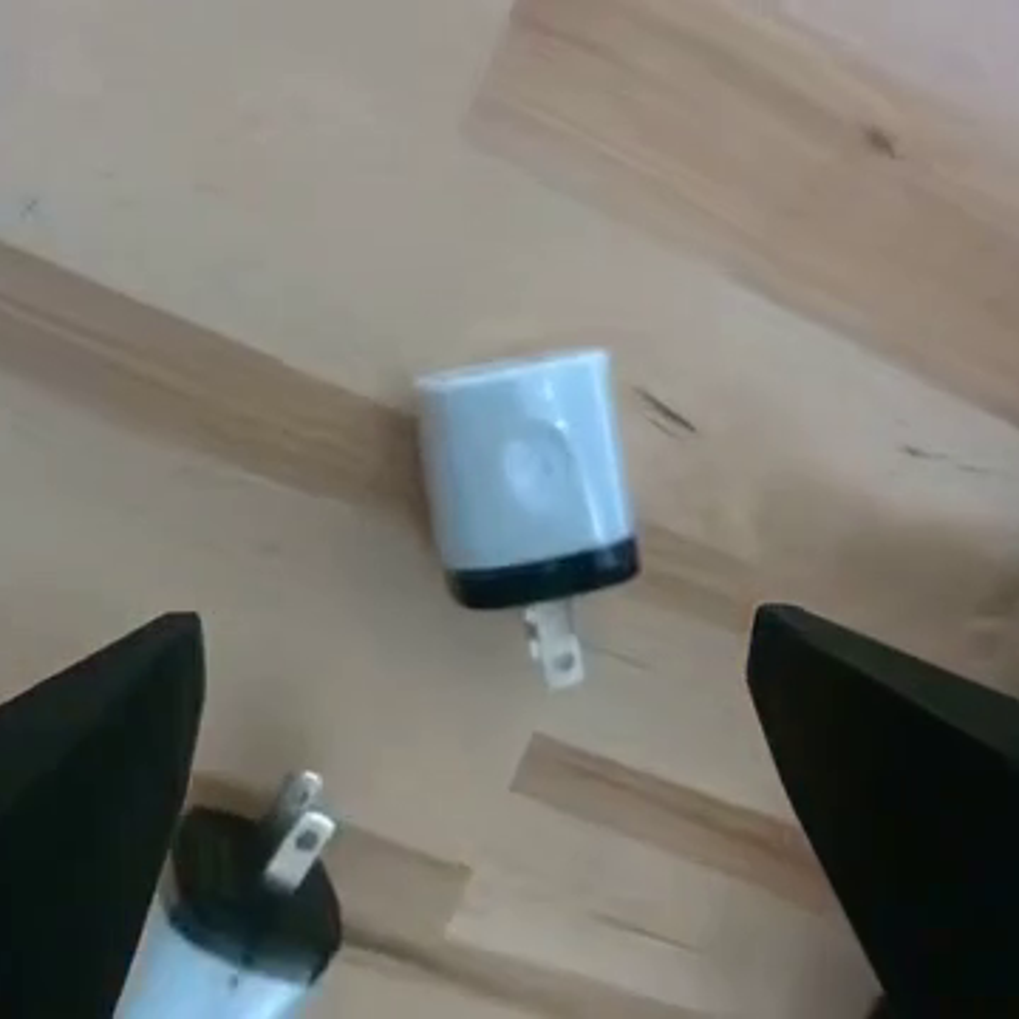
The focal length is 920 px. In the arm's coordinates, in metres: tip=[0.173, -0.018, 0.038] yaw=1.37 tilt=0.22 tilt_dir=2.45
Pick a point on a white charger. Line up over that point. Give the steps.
White charger: at (536, 539)
Going straight down, the gripper lands at: (460, 591)
Error right in the picture ~ 0.012 m
Error up in the picture ~ 0.008 m
Picture right, in the arm's axes = (cos(yaw), sin(yaw)) = (cos(1.37), sin(1.37)) = (0.199, 0.980)
Picture up, in the arm's axes = (-sin(yaw), cos(yaw)) = (-0.980, 0.199)
Move = error right * picture right + error up * picture up = 0.012 * (0.199, 0.980) + 0.008 * (-0.980, 0.199) = (-0.005, 0.013) m
New position = tip + move = (0.173, -0.018) + (-0.005, 0.013) = (0.168, -0.005) m
Length of the move = sqrt((-0.005)**2 + 0.013**2) = 0.014 m
Already lined up (within 0.02 m)? 0.014 < 0.02, so yes
